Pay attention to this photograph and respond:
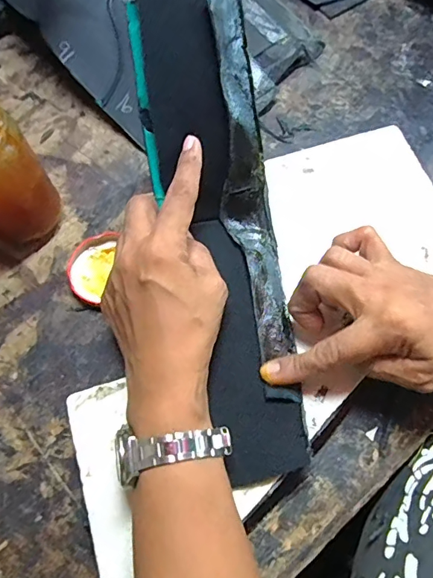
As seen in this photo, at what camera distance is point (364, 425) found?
0.302 metres

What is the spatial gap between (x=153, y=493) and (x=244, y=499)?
6.5cm

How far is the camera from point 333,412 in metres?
0.286

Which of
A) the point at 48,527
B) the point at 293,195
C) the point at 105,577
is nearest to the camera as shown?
the point at 105,577

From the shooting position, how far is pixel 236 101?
303mm

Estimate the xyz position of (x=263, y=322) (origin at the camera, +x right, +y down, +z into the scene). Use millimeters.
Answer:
(31, 23, 304)

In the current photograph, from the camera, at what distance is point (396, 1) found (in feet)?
1.528

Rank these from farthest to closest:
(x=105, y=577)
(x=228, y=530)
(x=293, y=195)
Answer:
(x=293, y=195)
(x=105, y=577)
(x=228, y=530)

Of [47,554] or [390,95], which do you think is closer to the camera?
[47,554]

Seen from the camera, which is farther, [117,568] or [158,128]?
[158,128]

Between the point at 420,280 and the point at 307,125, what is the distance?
0.634 feet

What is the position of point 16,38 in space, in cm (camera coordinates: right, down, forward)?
(-19.6, -24.5, 47.2)

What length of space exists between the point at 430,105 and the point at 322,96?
0.315 ft

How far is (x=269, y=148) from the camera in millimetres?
403

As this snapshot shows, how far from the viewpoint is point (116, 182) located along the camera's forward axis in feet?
1.297

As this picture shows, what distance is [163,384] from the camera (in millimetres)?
254

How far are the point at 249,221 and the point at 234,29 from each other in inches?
4.69

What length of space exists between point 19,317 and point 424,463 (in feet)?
0.987

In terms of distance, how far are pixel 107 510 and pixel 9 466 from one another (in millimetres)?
81

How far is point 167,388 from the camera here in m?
0.252

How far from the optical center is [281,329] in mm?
303

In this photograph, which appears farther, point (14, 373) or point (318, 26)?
point (318, 26)

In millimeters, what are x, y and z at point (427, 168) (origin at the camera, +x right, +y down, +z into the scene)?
(178, -101, 384)
